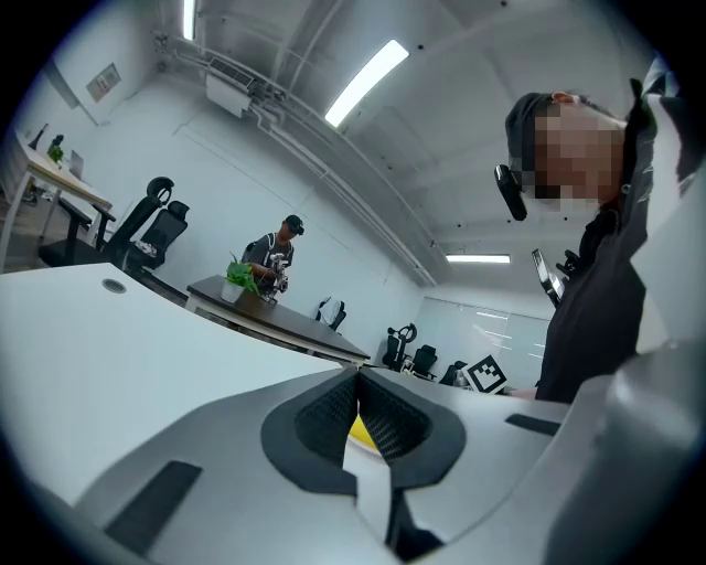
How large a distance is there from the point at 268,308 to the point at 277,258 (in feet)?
1.71

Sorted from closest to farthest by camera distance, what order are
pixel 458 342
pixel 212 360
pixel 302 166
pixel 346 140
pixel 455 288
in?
pixel 212 360
pixel 346 140
pixel 302 166
pixel 458 342
pixel 455 288

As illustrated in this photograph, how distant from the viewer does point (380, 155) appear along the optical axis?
8.718ft

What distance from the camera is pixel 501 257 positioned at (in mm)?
2272

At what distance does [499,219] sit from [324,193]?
3.45m

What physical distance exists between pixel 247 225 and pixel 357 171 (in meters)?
2.27

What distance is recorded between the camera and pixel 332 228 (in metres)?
3.09

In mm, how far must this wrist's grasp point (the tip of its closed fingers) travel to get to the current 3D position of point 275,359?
462

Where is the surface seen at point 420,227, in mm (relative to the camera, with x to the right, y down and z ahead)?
(1556, -1356, 3653)

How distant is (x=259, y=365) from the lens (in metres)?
0.37

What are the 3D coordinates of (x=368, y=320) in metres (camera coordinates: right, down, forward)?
(0.320, 0.805, 3.706)

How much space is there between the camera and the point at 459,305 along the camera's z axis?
3.70 metres

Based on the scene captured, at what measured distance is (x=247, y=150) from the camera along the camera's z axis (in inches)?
81.24

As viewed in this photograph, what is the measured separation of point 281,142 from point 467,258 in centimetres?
382.2

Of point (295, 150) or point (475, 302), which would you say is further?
point (475, 302)

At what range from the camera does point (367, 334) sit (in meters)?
3.71

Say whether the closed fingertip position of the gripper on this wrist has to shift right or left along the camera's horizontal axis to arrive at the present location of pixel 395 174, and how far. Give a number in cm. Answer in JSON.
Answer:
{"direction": "right", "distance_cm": 80.7}

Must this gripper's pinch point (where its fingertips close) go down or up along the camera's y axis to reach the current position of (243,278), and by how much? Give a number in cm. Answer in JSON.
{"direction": "up", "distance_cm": 8.7}

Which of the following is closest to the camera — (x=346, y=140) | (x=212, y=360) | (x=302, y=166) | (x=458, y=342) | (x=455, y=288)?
(x=212, y=360)

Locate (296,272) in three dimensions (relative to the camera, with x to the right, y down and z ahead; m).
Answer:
(-1.014, -0.228, 2.770)

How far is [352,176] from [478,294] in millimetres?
3921

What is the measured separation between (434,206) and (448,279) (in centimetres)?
205.4

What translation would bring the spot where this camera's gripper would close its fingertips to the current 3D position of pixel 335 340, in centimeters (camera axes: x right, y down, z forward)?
(-15.3, 37.1, 112.0)

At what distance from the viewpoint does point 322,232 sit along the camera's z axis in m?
2.98

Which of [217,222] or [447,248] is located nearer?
[217,222]

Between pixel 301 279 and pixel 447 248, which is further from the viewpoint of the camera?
pixel 447 248

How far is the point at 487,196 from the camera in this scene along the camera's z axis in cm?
231.3
